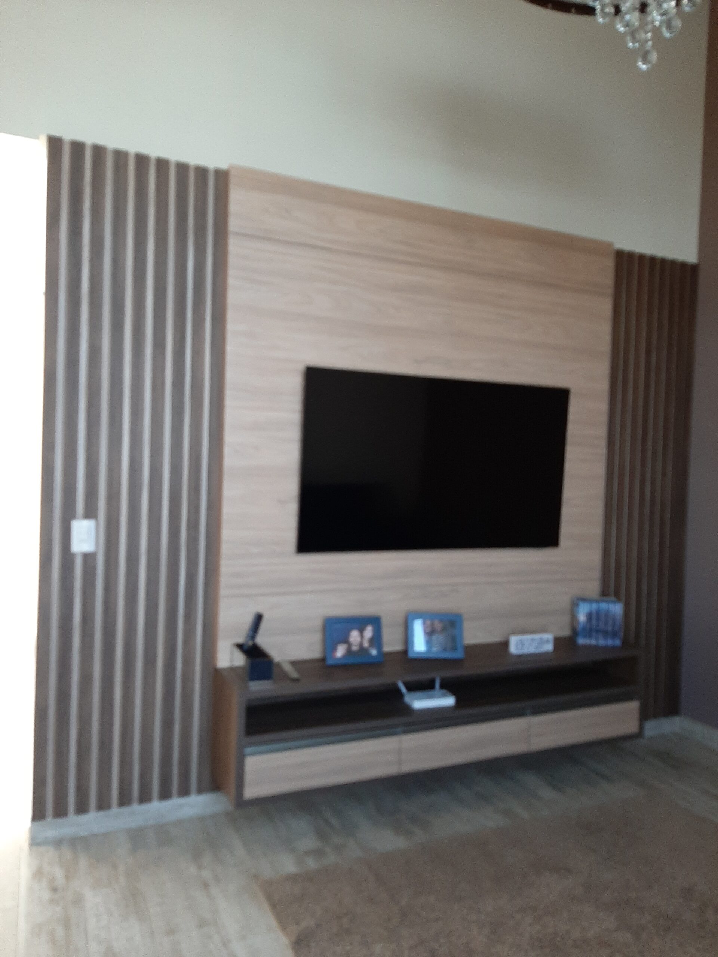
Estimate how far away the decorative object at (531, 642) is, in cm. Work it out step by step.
Edges: (508, 645), (553, 642)
Real span ≈ 19.9 cm
Span in pixels = √((553 - 508)² + (645 - 642)²) = 45 px
Focal length ≈ 720 px
Depth = focal length × real span / span in pixels = 720 × 19.9 / 45 = 318.4 cm
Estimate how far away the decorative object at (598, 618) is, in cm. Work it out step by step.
Edges: (572, 621), (623, 621)
Real span ≈ 23.6 cm
Span in pixels = 623 - 572 = 51 px
Depth = focal length × real span / span in pixels = 720 × 23.6 / 51 = 333.2 cm
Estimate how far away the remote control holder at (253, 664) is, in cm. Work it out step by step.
Edges: (252, 642), (267, 681)
Real span ≈ 14.9 cm
Span in pixels = √((267 - 252)² + (681 - 642)²) = 42 px
Depth = focal length × real span / span in pixels = 720 × 14.9 / 42 = 255.4 cm
